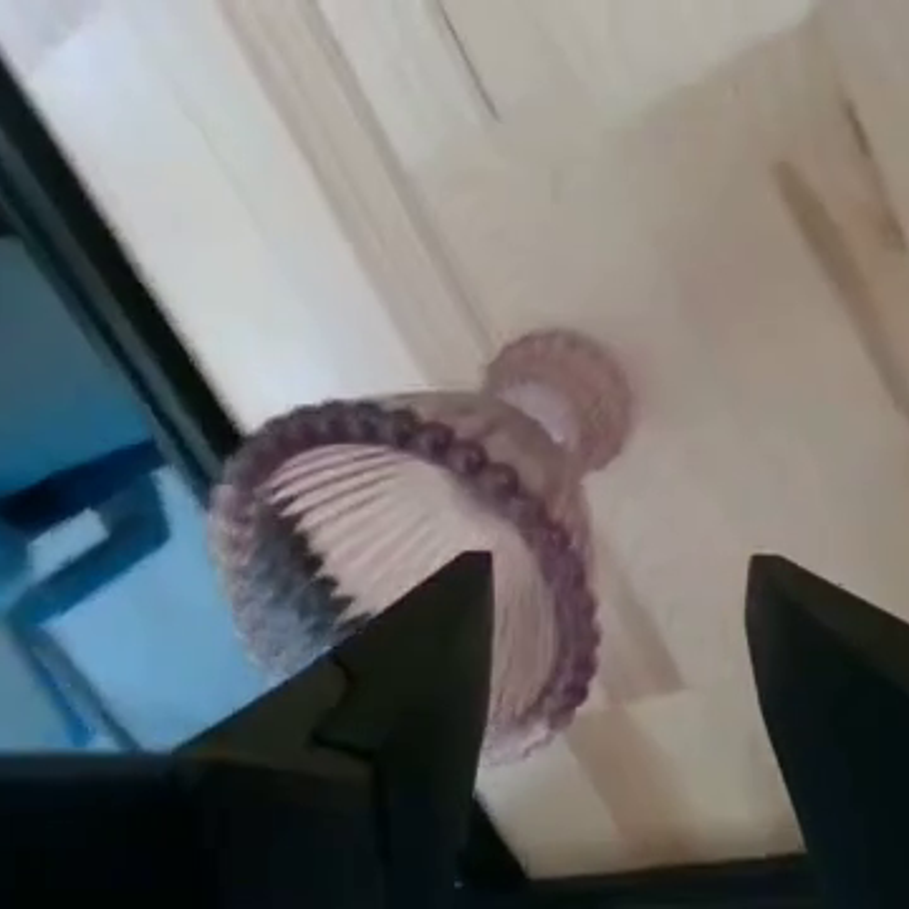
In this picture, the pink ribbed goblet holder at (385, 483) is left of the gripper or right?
Left.
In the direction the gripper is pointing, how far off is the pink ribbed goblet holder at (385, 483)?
1.3 in or so.
